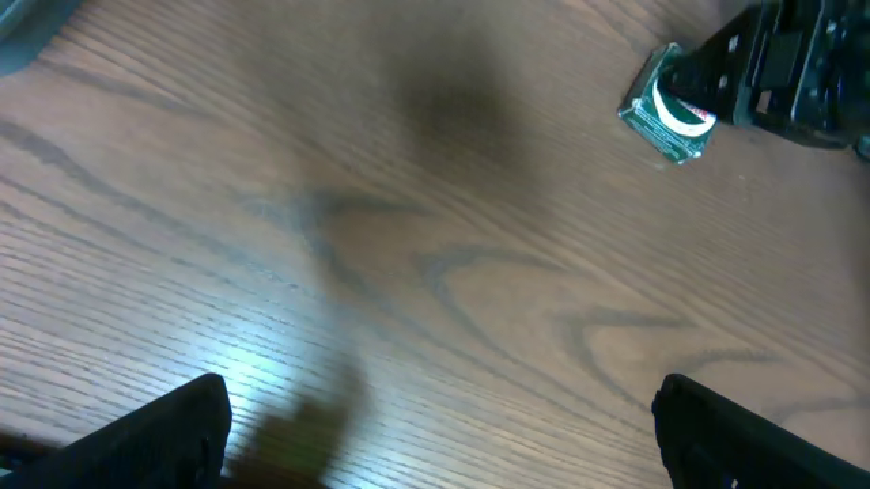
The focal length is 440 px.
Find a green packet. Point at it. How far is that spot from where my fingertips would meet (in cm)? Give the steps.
Where the fingertips would meet: pixel (433, 401), depth ≈ 9.5 cm
Green packet: pixel (666, 120), depth ≈ 31.1 cm
Ahead = object depth - fingertip depth = 31.1 - 9.5 = 21.6 cm
Right of the fingertips ≈ 16.4 cm
Down from the fingertips ≈ -12.3 cm
Total distance = √(ahead² + right² + down²) = √(21.6² + 16.4² + (-12.3)²) = 29.8 cm
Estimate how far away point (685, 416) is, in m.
0.083
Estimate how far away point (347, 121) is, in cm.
27.9
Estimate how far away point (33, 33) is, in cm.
23.3
